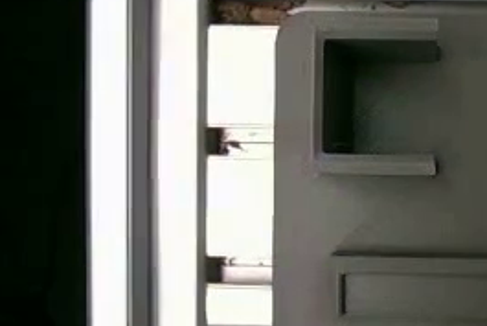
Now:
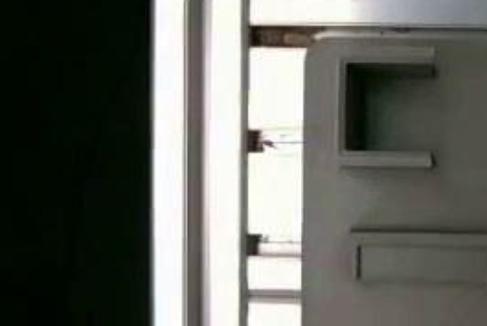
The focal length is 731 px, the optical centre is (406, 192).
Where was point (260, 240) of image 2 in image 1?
[223, 263]
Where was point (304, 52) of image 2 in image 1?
[275, 31]
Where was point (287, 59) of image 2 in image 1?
[255, 40]
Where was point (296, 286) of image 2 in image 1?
[266, 321]
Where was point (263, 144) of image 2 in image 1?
[227, 145]
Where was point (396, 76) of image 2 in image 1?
[390, 59]
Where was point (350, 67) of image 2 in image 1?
[331, 47]
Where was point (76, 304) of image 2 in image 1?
[58, 313]
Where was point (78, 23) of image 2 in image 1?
[60, 17]
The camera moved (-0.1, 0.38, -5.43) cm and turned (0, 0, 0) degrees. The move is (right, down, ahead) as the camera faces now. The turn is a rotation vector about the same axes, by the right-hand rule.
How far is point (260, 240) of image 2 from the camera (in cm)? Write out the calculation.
Same point in image 1: (223, 263)
Lens distortion: small
Without the rotation = (223, 263) rotated by (0, 0, 0) degrees = (223, 263)
Parallax in x = 223 − 260 = -37 px
Pixels from centre = 223 − 406 = -183 px
Depth = (focal length × move right − pixels from centre × move ahead) / parallax = (731 × (-0.1) − (-183) × (-5.43)) / (-37) = (-73.1 − 993.69) / (-37) = -1066.79 / (-37) = 28.8 cm
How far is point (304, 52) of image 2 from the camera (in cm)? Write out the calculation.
Same point in image 1: (275, 31)
Lens distortion: small
Without the rotation = (275, 31) rotated by (0, 0, 0) degrees = (275, 31)
Parallax in x = 275 − 304 = -29 px
Pixels from centre = 275 − 406 = -131 px
Depth = (focal length × move right − pixels from centre × move ahead) / parallax = (731 × (-0.1) − (-131) × (-5.43)) / (-29) = (-73.1 − 711.33) / (-29) = -784.43 / (-29) = 27.0 cm
